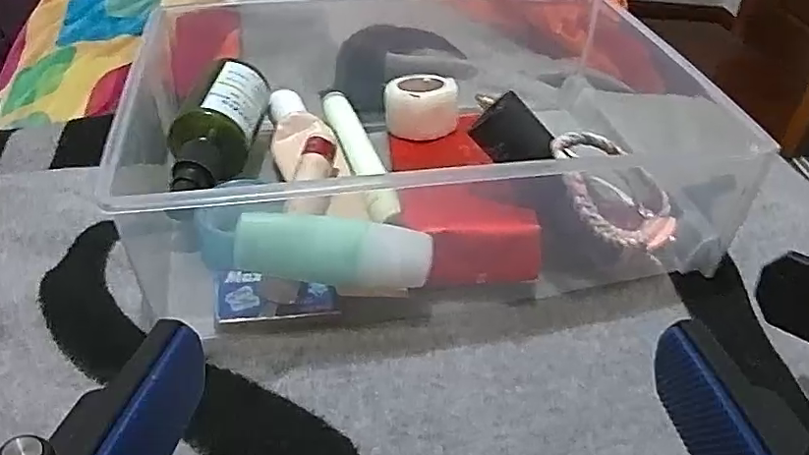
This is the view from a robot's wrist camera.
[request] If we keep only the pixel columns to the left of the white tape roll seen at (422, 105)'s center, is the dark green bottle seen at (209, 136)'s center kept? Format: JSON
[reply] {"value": "yes"}
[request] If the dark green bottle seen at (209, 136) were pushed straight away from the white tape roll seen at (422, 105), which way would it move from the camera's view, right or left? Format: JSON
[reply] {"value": "left"}
